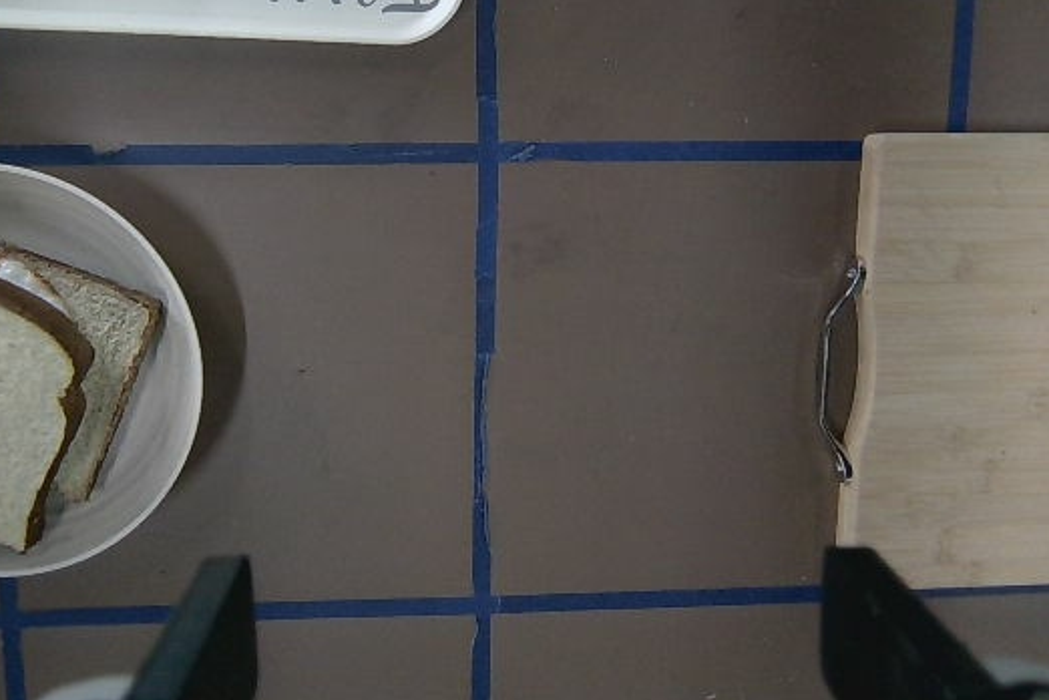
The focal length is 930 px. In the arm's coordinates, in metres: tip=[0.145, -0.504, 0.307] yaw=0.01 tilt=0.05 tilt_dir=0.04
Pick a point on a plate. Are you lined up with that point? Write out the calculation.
Plate: pixel (167, 437)
Spot straight below the gripper: (458, 295)
Gap right in the picture ≈ -0.145 m
Gap up in the picture ≈ -0.065 m
Picture right, in the arm's axes = (cos(yaw), sin(yaw)) = (cos(0.01), sin(0.01)) = (1.000, 0.010)
Picture up, in the arm's axes = (-sin(yaw), cos(yaw)) = (-0.010, 1.000)
Move = gap right × picture right + gap up × picture up = -0.145 × (1.000, 0.010) + (-0.065) × (-0.010, 1.000) = (-0.144, -0.066) m
New position = tip + move = (0.145, -0.504) + (-0.144, -0.066) = (0.001, -0.570) m
Length of the move = √((-0.144)² + (-0.066)²) = 0.158 m
Lined up (within 0.02 m)? 0.158 ≥ 0.02, so no
